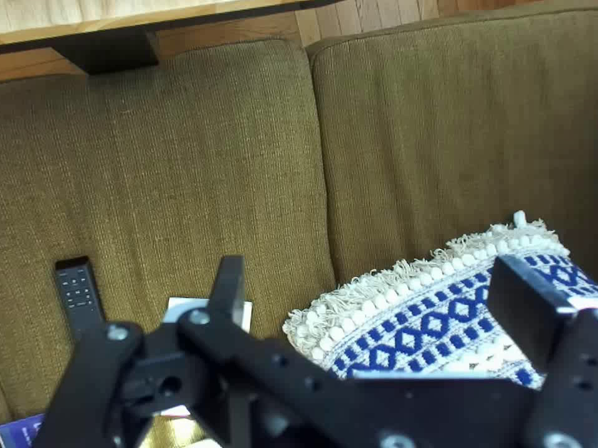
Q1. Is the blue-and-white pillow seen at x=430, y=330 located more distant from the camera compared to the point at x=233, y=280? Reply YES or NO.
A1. YES.

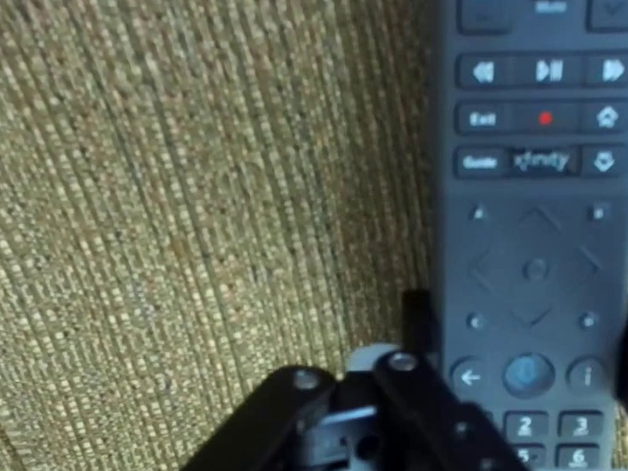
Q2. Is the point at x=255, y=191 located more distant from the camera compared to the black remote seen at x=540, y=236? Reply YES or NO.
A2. YES.

